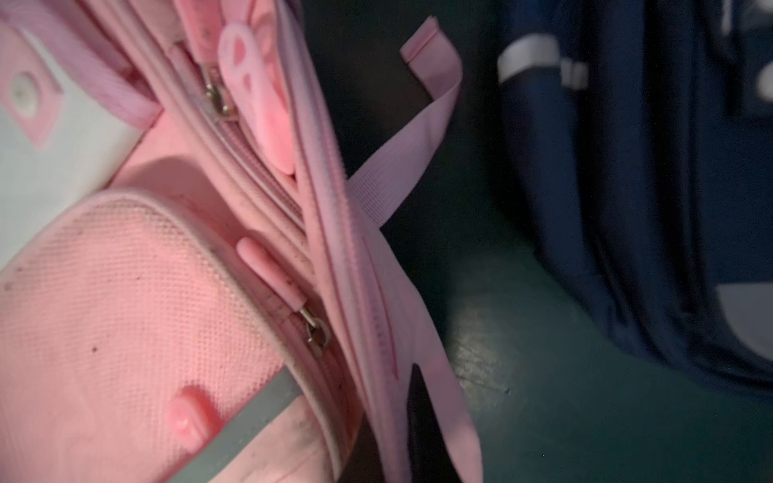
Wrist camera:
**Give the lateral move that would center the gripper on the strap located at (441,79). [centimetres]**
3.2 centimeters right

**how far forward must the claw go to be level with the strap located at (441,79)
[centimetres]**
11.9 centimeters

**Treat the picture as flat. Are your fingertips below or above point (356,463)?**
above

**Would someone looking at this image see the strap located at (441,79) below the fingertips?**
no

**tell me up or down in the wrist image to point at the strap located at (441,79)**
up

